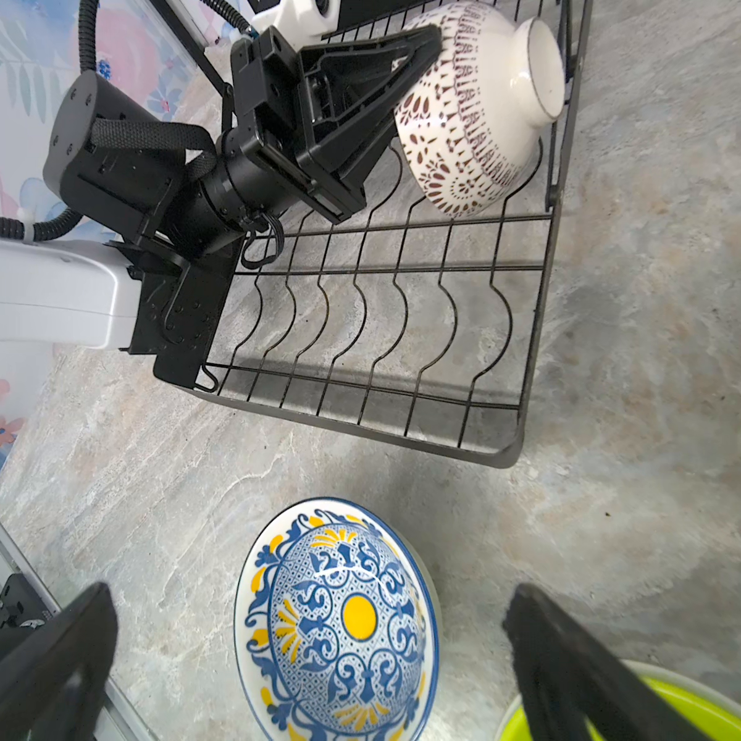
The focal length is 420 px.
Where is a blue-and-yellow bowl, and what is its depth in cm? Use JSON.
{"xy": [340, 622], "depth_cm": 26.2}
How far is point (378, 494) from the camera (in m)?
0.31
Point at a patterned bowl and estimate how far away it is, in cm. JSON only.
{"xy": [460, 128], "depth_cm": 21.9}
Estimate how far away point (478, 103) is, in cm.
21.6
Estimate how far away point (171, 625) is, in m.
0.36
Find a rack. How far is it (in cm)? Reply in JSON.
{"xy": [507, 455], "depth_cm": 27.3}
